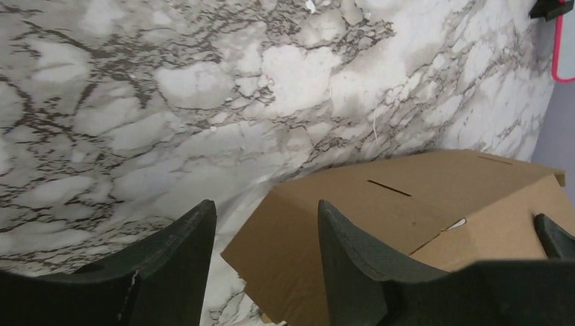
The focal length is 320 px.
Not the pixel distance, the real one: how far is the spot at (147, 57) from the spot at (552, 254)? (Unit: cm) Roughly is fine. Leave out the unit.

26

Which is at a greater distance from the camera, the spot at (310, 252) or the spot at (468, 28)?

spot at (468, 28)

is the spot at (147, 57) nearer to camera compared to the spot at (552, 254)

Yes

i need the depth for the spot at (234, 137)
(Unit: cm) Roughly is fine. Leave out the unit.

18

